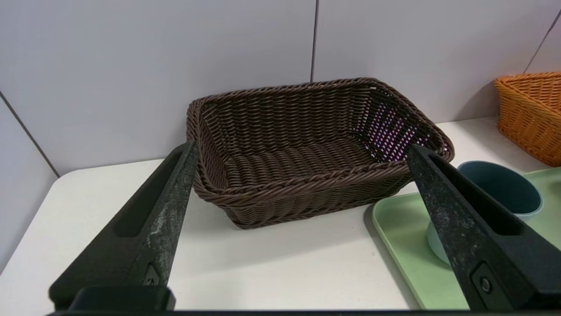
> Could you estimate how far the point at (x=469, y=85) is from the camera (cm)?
around 49.6 centimetres
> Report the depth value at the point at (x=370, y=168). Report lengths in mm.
around 293 millimetres
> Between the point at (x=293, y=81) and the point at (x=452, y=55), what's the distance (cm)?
around 26.3 centimetres
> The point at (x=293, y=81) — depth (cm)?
around 41.8 centimetres
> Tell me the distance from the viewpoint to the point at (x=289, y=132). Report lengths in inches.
around 17.6 inches
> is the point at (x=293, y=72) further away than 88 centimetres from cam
nope
